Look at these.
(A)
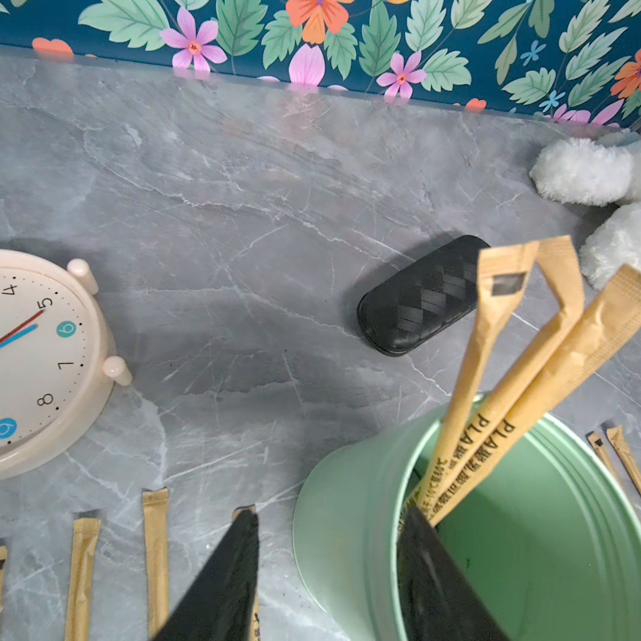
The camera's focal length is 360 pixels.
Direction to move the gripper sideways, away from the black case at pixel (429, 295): left.
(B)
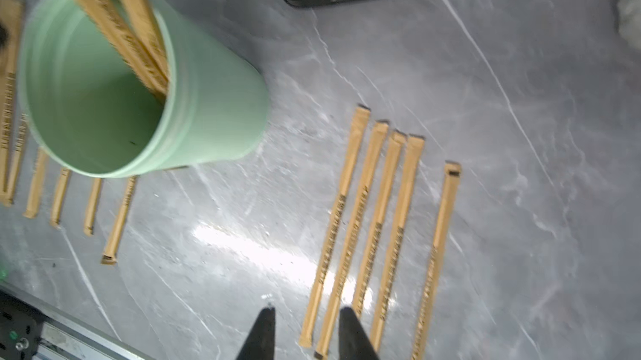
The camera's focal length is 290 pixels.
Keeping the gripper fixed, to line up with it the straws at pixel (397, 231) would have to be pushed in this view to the left.
